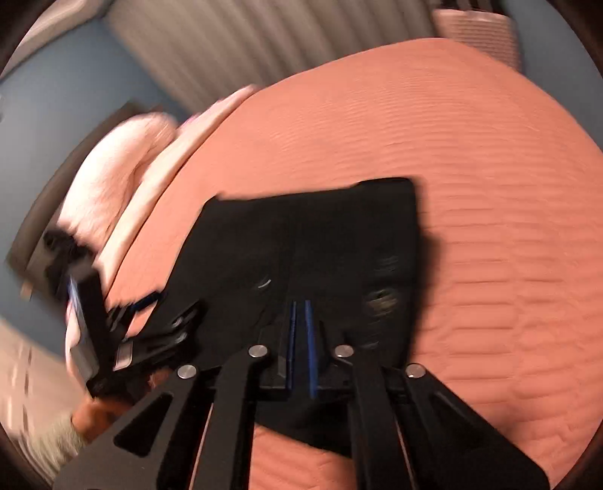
Measured from the camera, pixel (x=147, y=83) sits behind pixel (x=418, y=180) by 110.8 centimeters.
The depth of pixel (x=459, y=136) is 23.5 centimeters.
Pixel (x=469, y=284) is at a depth of 15.0 centimeters.
Pixel (x=239, y=61) has a depth from the camera of 126.5 centimeters.
The camera depth at pixel (x=346, y=62) is 67.7 centimeters.
The distance from pixel (x=469, y=284) to pixel (x=147, y=83) is 242.6 centimeters.
The real-world distance between pixel (x=418, y=180) and pixel (x=239, y=61) is approximately 173.7 centimeters.
The range from the camera to pixel (x=383, y=160) is 27.4 centimeters.
